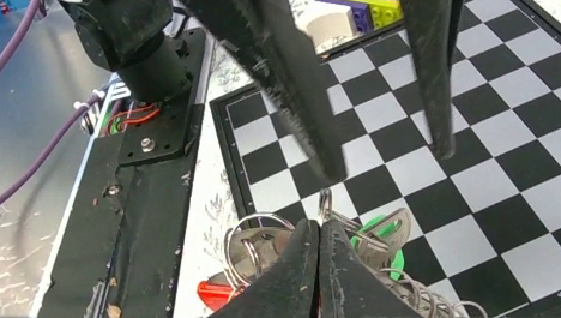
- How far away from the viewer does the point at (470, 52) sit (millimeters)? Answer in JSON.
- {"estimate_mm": 445}
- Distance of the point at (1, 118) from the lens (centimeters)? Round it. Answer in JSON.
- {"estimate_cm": 65}
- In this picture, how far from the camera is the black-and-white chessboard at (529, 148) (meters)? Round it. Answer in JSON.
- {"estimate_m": 0.37}
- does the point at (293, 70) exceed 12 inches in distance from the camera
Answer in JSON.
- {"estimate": false}
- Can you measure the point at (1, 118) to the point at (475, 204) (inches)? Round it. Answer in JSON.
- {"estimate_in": 22}
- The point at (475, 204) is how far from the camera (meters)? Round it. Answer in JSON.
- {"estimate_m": 0.35}
